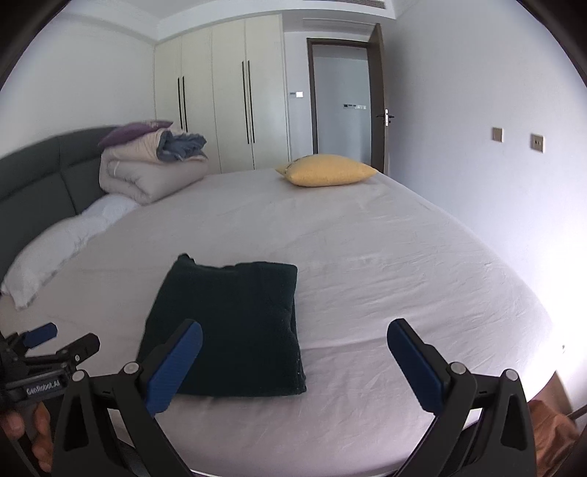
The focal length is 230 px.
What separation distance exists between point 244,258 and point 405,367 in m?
0.449

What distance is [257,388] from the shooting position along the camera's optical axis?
8.25 inches

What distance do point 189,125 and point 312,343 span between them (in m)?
2.529

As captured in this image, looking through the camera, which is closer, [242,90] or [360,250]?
[360,250]

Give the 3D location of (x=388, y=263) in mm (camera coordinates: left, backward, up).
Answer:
(-193, -436, -23)

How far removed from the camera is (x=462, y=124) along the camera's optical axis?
119.2cm

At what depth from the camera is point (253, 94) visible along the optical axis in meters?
1.880

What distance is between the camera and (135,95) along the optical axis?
1400 millimetres

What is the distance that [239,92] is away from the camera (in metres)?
1.837

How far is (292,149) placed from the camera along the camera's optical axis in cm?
241.9

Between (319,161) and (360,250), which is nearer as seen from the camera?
(360,250)

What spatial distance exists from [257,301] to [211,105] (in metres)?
2.383

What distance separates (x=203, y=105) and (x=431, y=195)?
8.103 feet

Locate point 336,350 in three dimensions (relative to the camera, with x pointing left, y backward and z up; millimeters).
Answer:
(-55, -273, -129)

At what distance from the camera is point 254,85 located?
5.967 ft

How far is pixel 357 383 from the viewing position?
226mm

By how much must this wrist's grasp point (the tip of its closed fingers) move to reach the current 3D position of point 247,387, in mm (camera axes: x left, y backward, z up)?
(53, -81, -111)

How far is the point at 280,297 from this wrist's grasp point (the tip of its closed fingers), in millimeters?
201

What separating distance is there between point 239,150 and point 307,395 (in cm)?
243.4

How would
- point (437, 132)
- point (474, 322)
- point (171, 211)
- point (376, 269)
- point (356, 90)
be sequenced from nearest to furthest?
point (474, 322)
point (376, 269)
point (171, 211)
point (437, 132)
point (356, 90)

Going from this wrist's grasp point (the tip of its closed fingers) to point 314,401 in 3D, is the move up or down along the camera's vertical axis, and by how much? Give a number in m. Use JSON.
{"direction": "down", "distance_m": 0.130}

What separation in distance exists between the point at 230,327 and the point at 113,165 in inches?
58.08

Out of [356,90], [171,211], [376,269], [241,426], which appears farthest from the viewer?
[356,90]

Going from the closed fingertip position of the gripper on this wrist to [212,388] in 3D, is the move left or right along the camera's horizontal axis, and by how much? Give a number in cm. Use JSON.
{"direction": "left", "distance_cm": 9.3}

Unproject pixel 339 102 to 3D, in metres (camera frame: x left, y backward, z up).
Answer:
(-0.668, -2.756, 2.223)

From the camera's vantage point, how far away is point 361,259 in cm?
45.6
